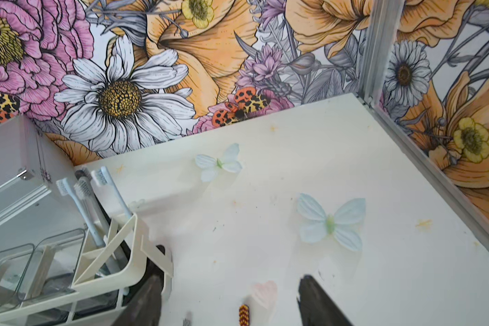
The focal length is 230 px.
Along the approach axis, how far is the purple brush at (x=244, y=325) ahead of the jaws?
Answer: 11cm in the pointing direction.
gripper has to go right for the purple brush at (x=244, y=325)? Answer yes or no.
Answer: Yes
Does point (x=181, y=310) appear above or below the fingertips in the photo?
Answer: Point (x=181, y=310) appears below the fingertips in the photo.
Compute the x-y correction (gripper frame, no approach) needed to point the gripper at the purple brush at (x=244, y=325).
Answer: You'd move 2cm right and 23cm down.
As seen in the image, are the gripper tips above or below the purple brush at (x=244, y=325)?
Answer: The gripper tips appear above the purple brush at (x=244, y=325) in the image.
